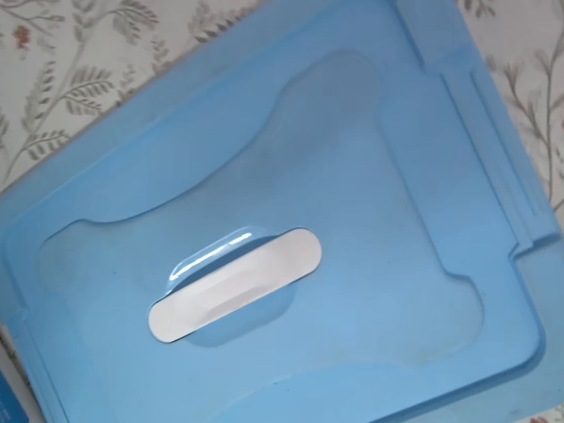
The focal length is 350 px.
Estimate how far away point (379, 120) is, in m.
0.18
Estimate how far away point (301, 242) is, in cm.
19.3
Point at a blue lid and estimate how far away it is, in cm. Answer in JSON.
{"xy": [332, 123], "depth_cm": 18.6}
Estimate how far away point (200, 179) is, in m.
0.20
